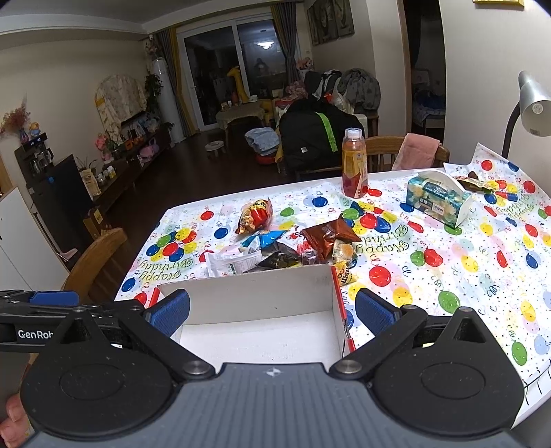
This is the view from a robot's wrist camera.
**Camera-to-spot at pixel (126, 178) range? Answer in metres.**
About 2.83 m.

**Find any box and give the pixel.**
(255, 296)

